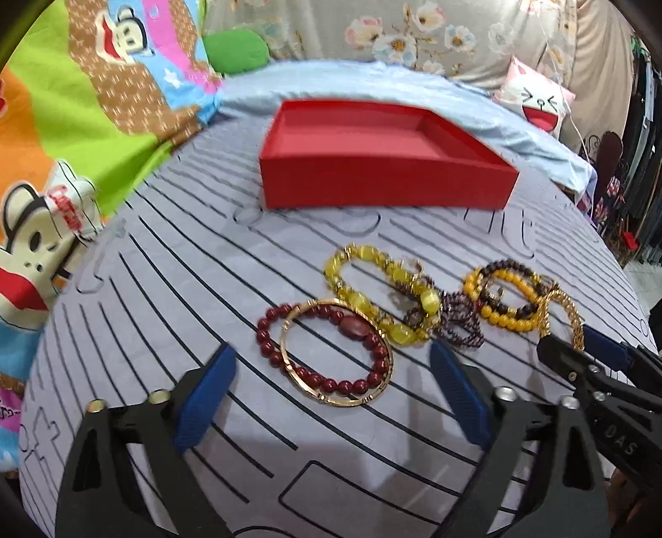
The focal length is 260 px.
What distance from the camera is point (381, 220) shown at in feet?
0.670

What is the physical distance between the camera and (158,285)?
0.501ft

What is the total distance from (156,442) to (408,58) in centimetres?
146.8

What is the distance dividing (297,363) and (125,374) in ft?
0.357

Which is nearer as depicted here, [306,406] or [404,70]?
[306,406]

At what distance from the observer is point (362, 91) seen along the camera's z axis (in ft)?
1.545

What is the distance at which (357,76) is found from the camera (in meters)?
0.709

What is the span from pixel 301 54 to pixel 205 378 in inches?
54.16

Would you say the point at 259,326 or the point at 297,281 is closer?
the point at 259,326

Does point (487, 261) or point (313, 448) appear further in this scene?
point (487, 261)

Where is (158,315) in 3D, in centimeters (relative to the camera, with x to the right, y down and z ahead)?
(-11.2, 3.0, 13.8)

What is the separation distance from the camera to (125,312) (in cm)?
13.6

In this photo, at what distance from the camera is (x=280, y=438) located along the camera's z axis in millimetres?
99

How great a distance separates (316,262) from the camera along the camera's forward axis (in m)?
0.173

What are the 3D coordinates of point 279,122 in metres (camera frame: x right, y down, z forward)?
(-0.065, -0.185, 0.283)

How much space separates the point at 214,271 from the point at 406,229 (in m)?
0.148

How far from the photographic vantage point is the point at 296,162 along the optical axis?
17.6 cm
